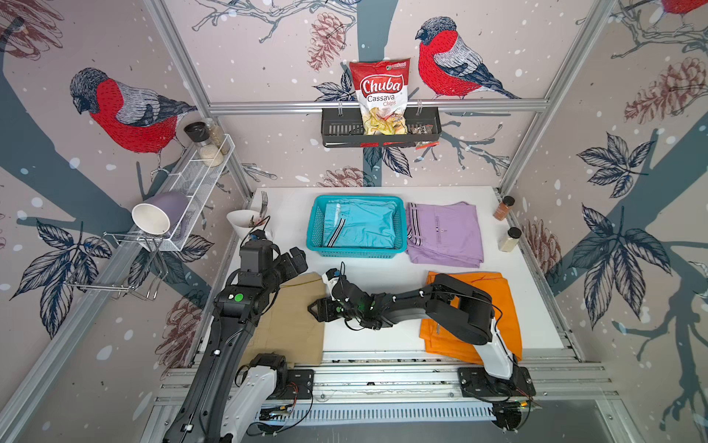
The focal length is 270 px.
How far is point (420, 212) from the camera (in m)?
1.126
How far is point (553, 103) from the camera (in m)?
0.924
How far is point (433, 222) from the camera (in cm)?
109.2
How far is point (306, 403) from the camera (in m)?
0.709
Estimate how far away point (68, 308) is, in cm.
52.9
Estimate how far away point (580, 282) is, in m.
0.854
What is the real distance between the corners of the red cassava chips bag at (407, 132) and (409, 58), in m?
0.214
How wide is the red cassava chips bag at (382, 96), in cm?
15.9
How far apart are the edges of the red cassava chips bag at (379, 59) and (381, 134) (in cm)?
21.7
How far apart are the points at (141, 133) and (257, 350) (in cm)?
67.1
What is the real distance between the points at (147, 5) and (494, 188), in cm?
137.5
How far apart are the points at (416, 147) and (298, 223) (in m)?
0.554
